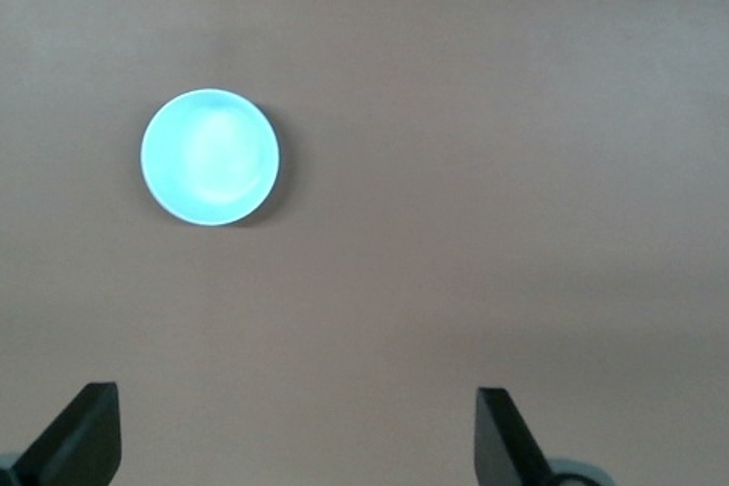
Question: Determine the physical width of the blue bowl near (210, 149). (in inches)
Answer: 4.8in

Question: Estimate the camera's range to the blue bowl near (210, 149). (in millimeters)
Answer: 574mm

